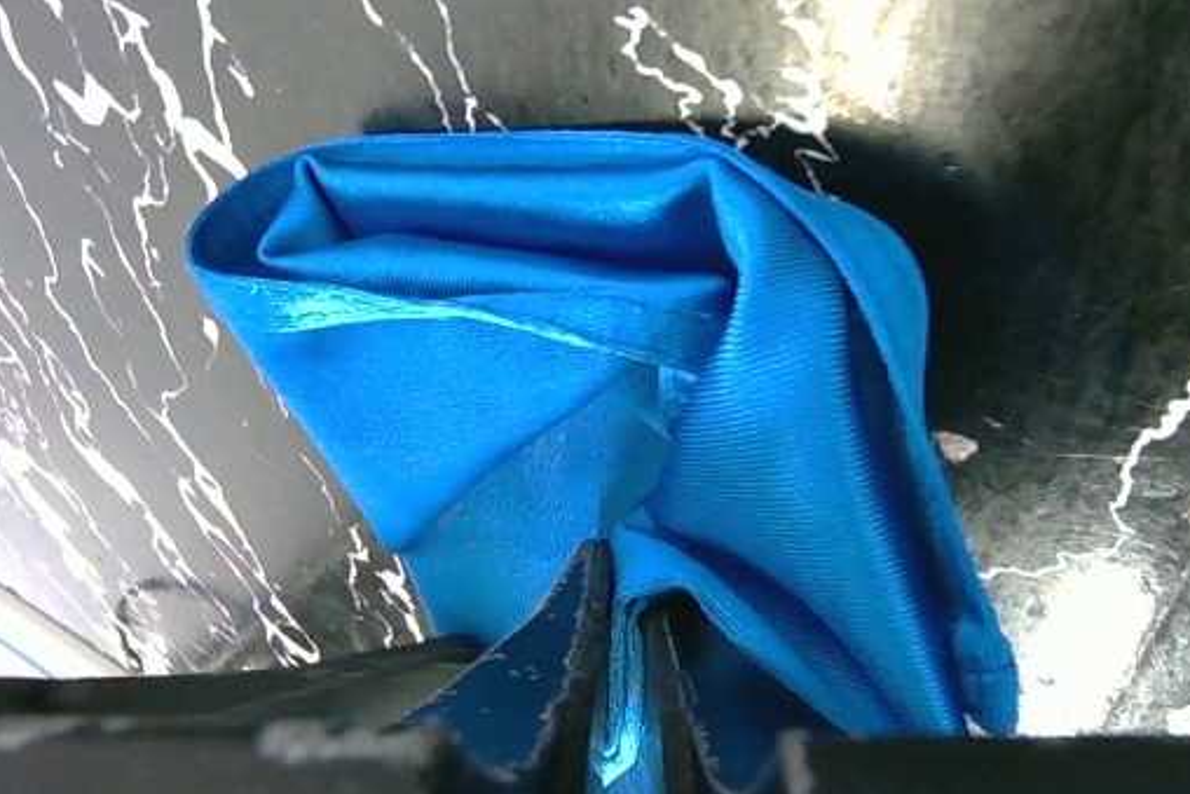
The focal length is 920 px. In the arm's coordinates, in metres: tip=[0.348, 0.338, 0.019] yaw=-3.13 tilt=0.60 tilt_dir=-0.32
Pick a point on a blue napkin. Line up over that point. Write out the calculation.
Blue napkin: at (544, 340)
Where the gripper would land: (651, 542)
Gap right in the picture ~ -0.010 m
Gap up in the picture ~ 0.043 m
Picture right, in the arm's axes = (cos(yaw), sin(yaw)) = (cos(-3.13), sin(-3.13)) = (-1.000, -0.012)
Picture up, in the arm's axes = (-sin(yaw), cos(yaw)) = (0.012, -1.000)
Move = gap right * picture right + gap up * picture up = -0.010 * (-1.000, -0.012) + 0.043 * (0.012, -1.000) = (0.011, -0.043) m
New position = tip + move = (0.348, 0.338) + (0.011, -0.043) = (0.359, 0.295) m
Length of the move = sqrt(0.011**2 + (-0.043)**2) = 0.044 m
Lined up to begin with (within 0.02 m)? 0.044 >= 0.02, so no
